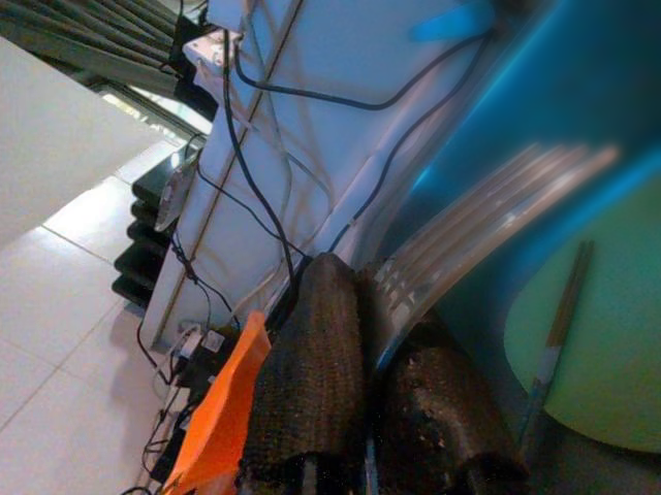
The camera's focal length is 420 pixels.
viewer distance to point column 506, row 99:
0.384 metres.
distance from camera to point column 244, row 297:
0.771 metres.
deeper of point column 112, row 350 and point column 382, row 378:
Point column 112, row 350.
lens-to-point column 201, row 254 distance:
0.730 metres.
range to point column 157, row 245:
0.825 metres.
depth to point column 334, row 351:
0.062 metres.
